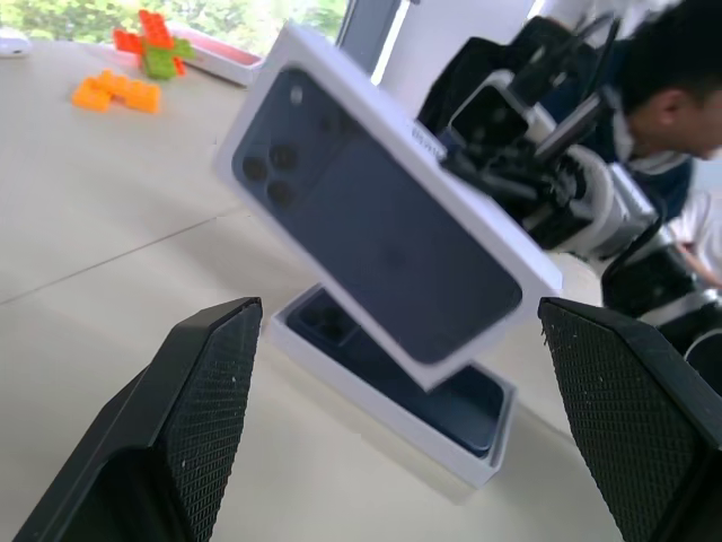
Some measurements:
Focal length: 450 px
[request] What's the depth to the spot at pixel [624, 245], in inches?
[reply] The camera is 12.6 in from the spot at pixel [624, 245].
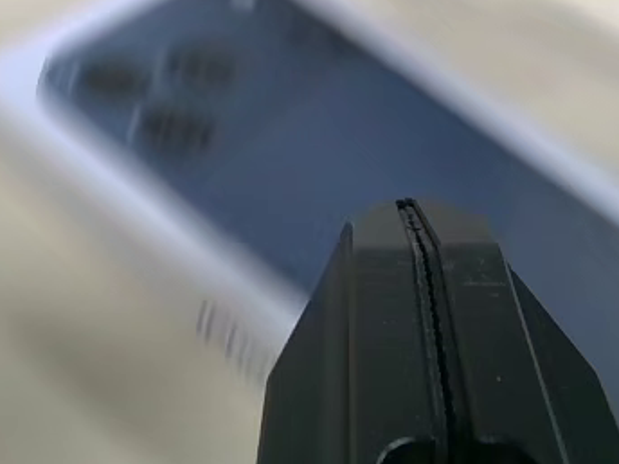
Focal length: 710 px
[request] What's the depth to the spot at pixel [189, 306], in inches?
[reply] The camera is 5.9 in from the spot at pixel [189, 306].
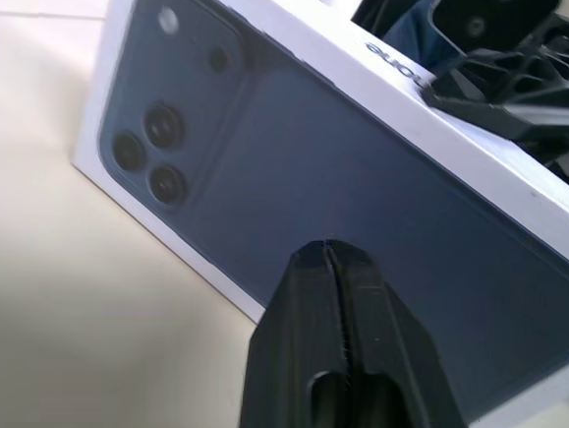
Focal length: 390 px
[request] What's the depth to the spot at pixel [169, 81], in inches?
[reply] The camera is 4.5 in from the spot at pixel [169, 81].
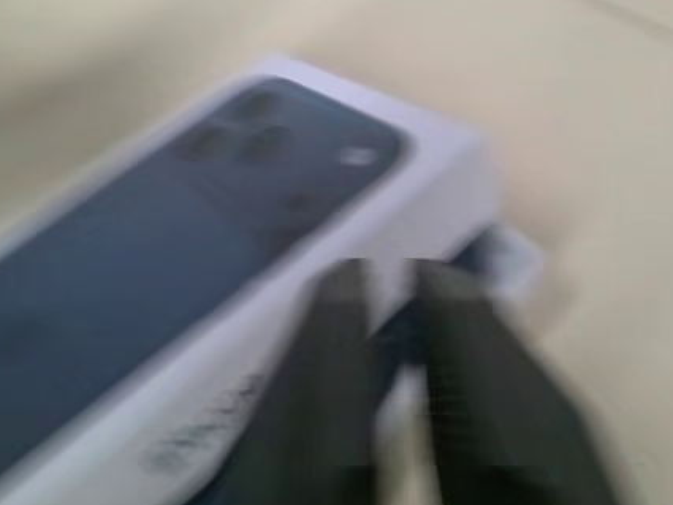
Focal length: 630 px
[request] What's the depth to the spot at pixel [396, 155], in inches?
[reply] The camera is 5.4 in from the spot at pixel [396, 155].
